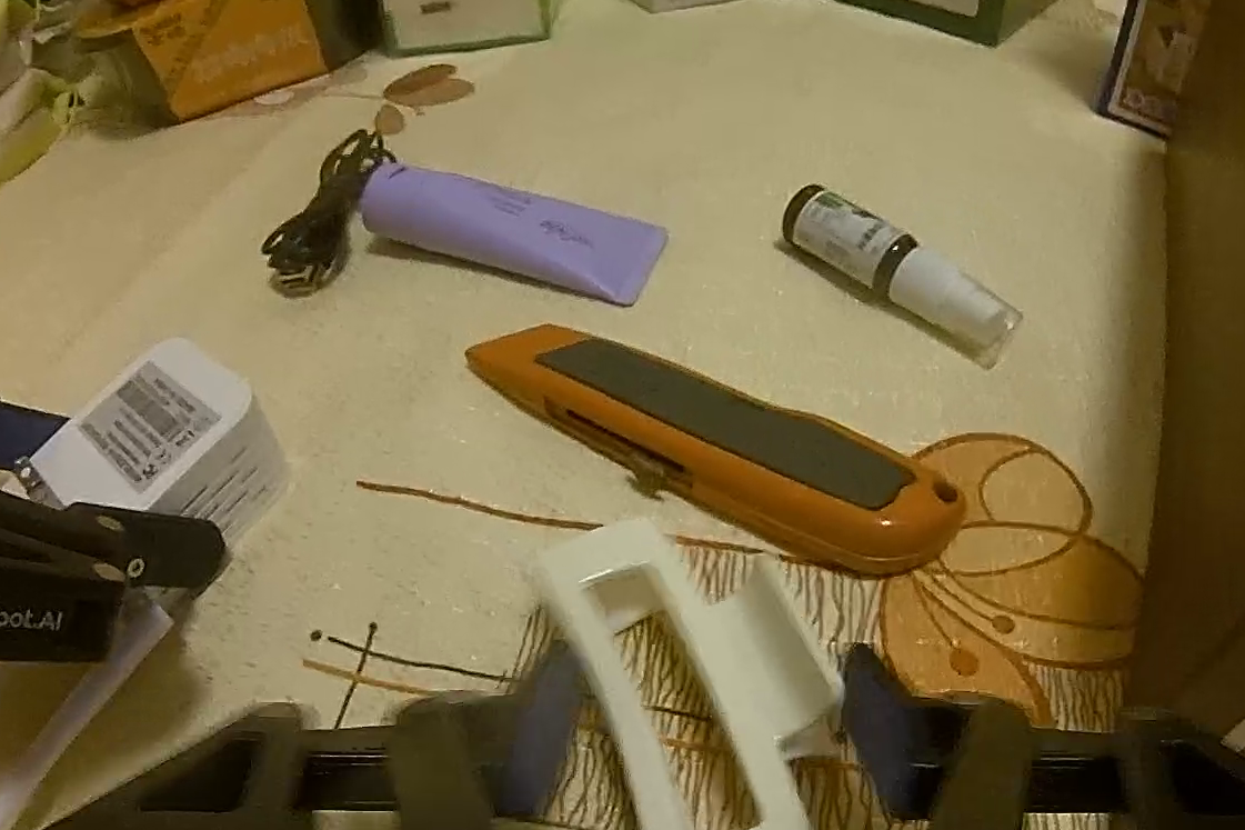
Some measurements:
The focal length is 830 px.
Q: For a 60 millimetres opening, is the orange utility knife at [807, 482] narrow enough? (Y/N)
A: Y
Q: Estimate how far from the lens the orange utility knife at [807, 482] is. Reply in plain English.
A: Along the camera's viewing axis, the orange utility knife at [807, 482] is 20.0 centimetres out.
